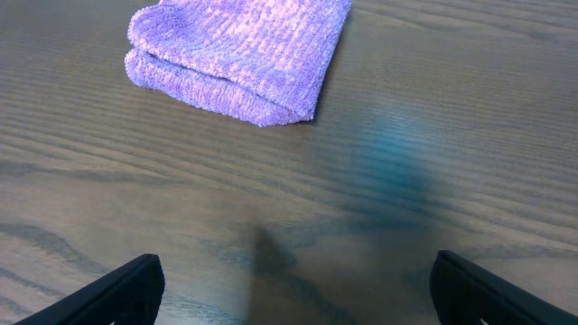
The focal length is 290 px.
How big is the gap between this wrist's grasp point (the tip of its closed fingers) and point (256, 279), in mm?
83

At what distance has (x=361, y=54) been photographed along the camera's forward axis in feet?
0.810

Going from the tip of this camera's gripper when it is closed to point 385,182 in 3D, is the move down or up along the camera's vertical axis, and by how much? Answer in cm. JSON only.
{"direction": "up", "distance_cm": 2.1}

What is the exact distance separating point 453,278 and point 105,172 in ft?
0.716

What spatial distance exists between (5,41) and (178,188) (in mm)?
250

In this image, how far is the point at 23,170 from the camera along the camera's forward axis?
8.27 inches

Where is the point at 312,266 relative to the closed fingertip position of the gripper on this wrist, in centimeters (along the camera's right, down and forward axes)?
(1.3, 2.6, 7.5)

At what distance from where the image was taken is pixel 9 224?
0.628 ft

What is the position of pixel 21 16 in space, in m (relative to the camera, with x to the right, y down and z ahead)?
(-0.273, -0.148, 0.294)

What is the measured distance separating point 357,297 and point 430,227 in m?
0.061

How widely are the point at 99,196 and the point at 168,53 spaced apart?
0.110 metres

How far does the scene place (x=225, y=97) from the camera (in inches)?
8.31

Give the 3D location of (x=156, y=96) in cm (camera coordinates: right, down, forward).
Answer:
(-10.9, -5.4, 23.6)

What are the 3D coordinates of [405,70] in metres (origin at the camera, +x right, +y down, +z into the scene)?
(0.092, -0.075, 0.236)

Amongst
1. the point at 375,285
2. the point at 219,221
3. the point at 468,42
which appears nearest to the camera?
the point at 375,285

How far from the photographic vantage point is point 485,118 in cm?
21.1

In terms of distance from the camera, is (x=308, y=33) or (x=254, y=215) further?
(x=308, y=33)

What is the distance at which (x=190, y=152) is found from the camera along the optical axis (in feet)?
0.690

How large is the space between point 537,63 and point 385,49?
0.120 metres

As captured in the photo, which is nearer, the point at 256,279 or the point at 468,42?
the point at 256,279

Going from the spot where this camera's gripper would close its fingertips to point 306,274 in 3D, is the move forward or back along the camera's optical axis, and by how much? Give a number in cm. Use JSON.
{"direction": "forward", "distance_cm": 7.3}

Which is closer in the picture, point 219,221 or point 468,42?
point 219,221

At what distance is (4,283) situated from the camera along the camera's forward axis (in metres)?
0.174

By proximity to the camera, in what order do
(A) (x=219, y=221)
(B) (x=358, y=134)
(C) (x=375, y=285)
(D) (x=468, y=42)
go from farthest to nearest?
(D) (x=468, y=42) → (B) (x=358, y=134) → (A) (x=219, y=221) → (C) (x=375, y=285)

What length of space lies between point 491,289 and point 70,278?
211 millimetres

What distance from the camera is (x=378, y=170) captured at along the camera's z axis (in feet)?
0.644

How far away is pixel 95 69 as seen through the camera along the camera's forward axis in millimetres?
254
